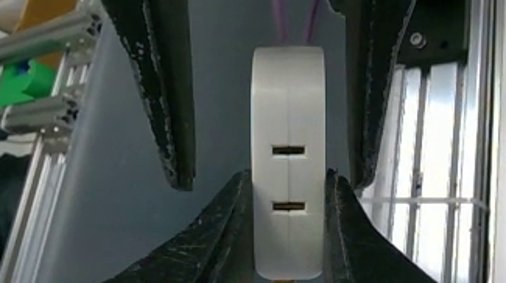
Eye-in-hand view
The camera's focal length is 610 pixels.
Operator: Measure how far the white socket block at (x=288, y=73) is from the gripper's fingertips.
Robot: About 2.9cm
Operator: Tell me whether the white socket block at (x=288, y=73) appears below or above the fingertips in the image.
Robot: Above
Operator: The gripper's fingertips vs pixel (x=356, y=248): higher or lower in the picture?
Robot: Higher
